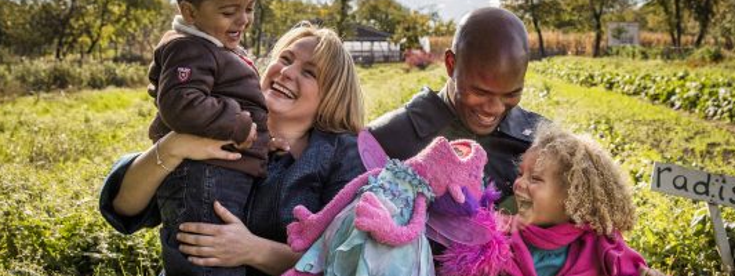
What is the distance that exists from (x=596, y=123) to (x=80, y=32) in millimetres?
38555

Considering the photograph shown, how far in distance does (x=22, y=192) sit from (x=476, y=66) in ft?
16.3

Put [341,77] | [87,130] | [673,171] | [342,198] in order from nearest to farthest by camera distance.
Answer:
[342,198] < [341,77] < [673,171] < [87,130]

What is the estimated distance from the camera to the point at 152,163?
2.43 m

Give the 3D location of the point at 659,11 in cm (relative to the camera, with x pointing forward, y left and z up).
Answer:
(5571, -2302, 993)

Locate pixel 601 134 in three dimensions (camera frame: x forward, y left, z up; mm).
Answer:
(9042, -2979, 43)

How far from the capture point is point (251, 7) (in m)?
2.57

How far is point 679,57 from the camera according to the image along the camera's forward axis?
32.8 m

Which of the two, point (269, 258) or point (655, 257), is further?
point (655, 257)

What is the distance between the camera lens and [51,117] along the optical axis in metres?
13.4

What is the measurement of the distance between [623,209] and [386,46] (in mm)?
53855

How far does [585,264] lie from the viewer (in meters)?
2.52

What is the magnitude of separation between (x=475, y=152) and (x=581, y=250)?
0.65 m

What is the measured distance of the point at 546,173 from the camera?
2.59 meters

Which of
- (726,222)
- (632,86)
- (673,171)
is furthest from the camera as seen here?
(632,86)

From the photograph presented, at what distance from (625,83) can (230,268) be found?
1793 centimetres

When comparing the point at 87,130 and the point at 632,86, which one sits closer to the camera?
the point at 87,130

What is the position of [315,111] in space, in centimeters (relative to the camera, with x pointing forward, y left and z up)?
(274, 20, 10)

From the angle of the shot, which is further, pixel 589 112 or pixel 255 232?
pixel 589 112

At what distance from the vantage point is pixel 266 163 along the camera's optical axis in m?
2.60

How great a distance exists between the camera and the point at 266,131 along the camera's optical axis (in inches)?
101

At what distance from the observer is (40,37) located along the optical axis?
40.4 metres

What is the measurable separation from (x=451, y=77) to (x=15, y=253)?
123 inches
